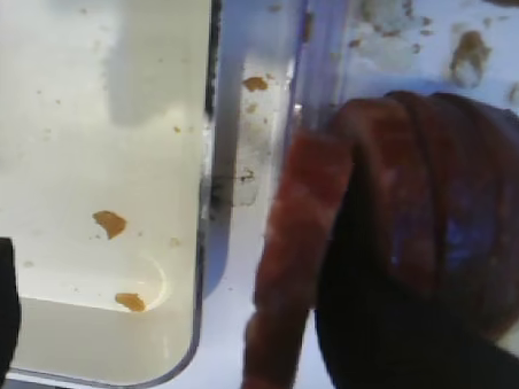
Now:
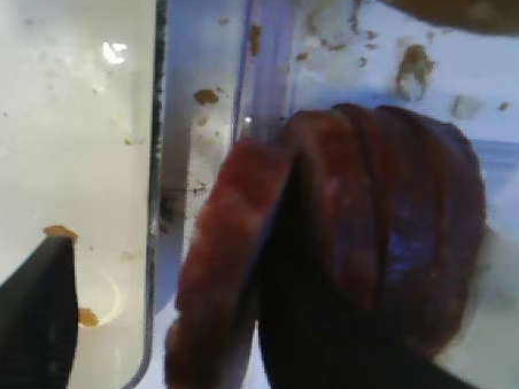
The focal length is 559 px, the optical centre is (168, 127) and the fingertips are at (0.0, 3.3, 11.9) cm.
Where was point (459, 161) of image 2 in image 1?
[518, 148]
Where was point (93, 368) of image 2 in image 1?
[138, 352]
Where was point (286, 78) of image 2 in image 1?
[338, 65]
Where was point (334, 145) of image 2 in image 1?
[389, 133]
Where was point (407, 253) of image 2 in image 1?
[466, 240]
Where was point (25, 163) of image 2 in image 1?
[77, 150]
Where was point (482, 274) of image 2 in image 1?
out of view
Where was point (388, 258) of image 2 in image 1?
[447, 246]
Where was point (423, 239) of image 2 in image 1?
[482, 226]
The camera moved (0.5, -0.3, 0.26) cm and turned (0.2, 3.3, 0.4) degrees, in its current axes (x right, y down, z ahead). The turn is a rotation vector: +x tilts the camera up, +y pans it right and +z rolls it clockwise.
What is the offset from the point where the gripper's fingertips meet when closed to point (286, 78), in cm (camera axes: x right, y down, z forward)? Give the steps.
In image 1: (338, 65)
Lens distortion: small
Without the rotation = (338, 65) rotated by (-0.2, -3.3, -0.4) degrees = (303, 67)
Shift in x = 303 - 286 = 17 px
Pixels from centre = 303 - 168 = 135 px
Depth = (focal length × move right - pixels from centre × move ahead) / shift = (559 × 0.5 - 135 × 0.26) / 17 = (279.5 - 35.1) / 17 = 244.4 / 17 = 14.4 cm
Right of the camera = (x - centre x) × depth / focal length = (286 - 168) × 14.4 / 559 = 3.0 cm
Down from the camera = (y - centre y) × depth / focal length = (78 - 127) × 14.4 / 559 = -1.3 cm
Offset = (right, down, depth) - fingertips = (3.0, -1.3, 14.4) - (0.0, 3.3, 11.9) = (3.0, -4.6, 2.5) cm
Between the fingers? no
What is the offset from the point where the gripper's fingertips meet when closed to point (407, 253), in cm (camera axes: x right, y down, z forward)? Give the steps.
In image 1: (466, 240)
Lens distortion: small
Without the rotation = (466, 240) rotated by (-0.2, -3.3, -0.4) degrees = (427, 237)
Shift in x = 427 - 407 = 20 px
Pixels from centre = 427 - 168 = 259 px
Depth = (focal length × move right - pixels from centre × move ahead) / shift = (559 × 0.5 - 259 × 0.26) / 20 = (279.5 - 67.34) / 20 = 212.16 / 20 = 10.6 cm
Right of the camera = (x - centre x) × depth / focal length = (407 - 168) × 10.6 / 559 = 4.5 cm
Down from the camera = (y - centre y) × depth / focal length = (253 - 127) × 10.6 / 559 = 2.4 cm
Offset = (right, down, depth) - fingertips = (4.5, 2.4, 10.6) - (0.0, 3.3, 11.9) = (4.5, -0.9, -1.3) cm
Between the fingers? maybe
